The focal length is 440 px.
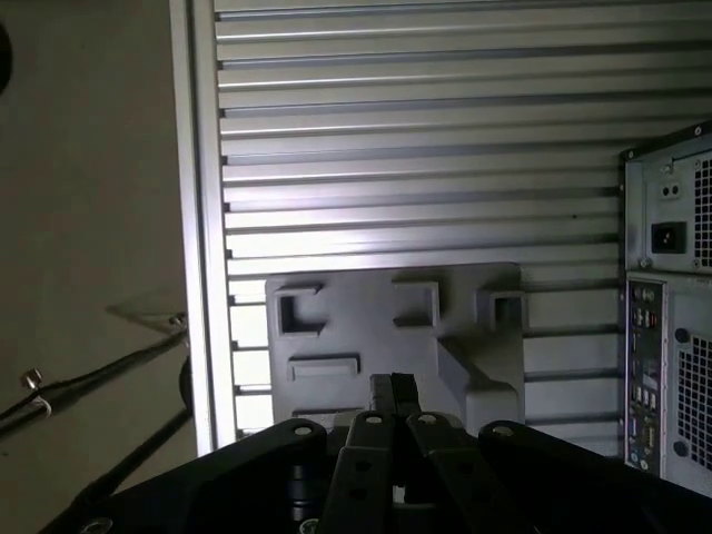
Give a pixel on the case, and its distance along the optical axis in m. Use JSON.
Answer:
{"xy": [668, 333], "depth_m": 0.318}

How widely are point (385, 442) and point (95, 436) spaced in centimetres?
139.2

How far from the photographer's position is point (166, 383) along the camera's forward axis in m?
1.20

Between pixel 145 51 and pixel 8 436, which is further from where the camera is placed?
pixel 145 51

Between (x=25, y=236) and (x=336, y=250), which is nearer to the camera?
(x=336, y=250)

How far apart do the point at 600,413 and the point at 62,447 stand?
4.534 feet

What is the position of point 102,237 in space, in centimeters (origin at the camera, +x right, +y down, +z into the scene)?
(-69.3, -9.3, 119.1)

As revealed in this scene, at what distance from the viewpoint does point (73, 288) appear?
1.20 meters

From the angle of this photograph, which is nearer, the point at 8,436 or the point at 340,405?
the point at 340,405

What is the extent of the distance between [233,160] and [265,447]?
31.4 centimetres

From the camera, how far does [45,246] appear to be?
3.940ft

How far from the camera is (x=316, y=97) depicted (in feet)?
1.21

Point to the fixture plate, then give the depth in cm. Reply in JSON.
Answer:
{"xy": [367, 324], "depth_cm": 37.2}

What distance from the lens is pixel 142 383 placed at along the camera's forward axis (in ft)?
3.94

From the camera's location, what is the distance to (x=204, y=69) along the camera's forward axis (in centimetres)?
36.8

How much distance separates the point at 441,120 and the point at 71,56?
123.9 centimetres

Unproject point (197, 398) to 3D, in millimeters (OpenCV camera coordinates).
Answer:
(-139, 111, 383)

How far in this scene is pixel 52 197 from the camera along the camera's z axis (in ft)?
3.91

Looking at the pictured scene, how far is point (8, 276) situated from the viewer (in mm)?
1209
